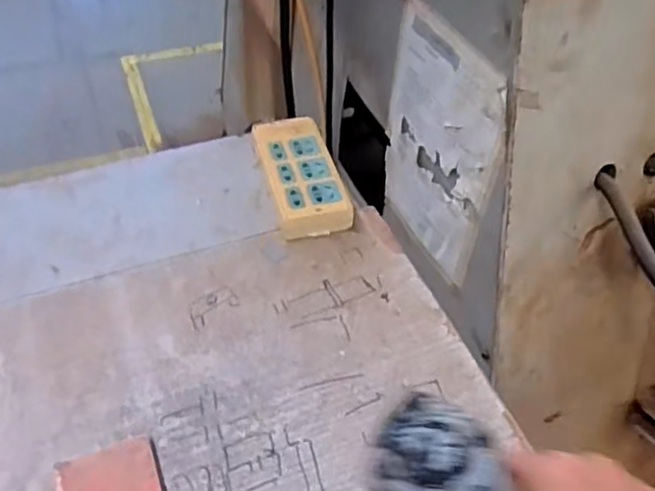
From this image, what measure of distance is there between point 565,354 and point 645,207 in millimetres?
212

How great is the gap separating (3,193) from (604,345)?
0.77 metres

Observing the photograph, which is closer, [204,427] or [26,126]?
[204,427]

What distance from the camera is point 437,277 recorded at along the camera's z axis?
33.94 inches

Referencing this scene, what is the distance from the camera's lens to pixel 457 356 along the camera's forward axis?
610mm

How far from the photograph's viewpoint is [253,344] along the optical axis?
1.997ft

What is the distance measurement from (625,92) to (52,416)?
63.9 cm

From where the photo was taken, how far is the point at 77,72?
226.8cm

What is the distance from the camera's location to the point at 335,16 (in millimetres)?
926

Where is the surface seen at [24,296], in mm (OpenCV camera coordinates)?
(-295, 49, 633)

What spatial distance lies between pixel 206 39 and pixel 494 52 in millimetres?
2115

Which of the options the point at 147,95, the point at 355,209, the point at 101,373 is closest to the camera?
the point at 101,373

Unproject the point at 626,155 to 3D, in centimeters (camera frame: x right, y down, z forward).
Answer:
(33.3, -10.1, 72.6)

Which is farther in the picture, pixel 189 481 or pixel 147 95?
pixel 147 95

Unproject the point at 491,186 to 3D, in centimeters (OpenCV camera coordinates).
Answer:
(17.7, -6.4, 70.4)

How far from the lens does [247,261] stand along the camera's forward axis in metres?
0.68

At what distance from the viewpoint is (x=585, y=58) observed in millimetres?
639

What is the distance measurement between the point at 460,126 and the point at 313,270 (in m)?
0.23

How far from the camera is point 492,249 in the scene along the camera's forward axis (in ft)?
2.40

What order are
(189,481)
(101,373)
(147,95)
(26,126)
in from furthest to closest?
(147,95) > (26,126) > (101,373) > (189,481)

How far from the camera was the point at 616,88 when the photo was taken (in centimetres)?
67.6

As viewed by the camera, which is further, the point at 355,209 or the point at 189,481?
the point at 355,209

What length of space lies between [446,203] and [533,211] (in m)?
0.12
